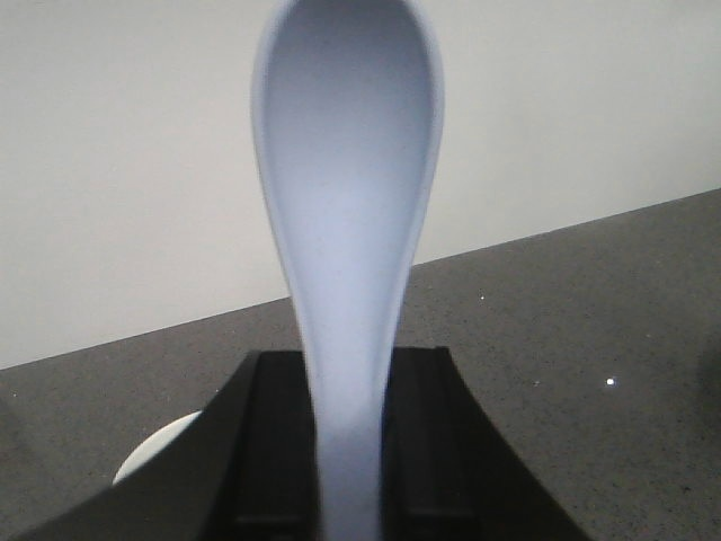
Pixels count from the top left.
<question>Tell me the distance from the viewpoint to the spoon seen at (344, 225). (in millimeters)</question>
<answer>About 104 millimeters.</answer>
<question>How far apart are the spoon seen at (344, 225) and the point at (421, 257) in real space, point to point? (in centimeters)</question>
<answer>Around 65 centimeters.</answer>
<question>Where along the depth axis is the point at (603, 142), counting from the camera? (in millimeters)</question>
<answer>Approximately 735 millimeters.</answer>
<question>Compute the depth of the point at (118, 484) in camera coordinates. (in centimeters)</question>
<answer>Its depth is about 7 centimeters.</answer>
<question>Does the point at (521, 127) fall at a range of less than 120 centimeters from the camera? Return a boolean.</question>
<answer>True</answer>
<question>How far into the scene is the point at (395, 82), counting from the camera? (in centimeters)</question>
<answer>11 centimeters, roughly.</answer>
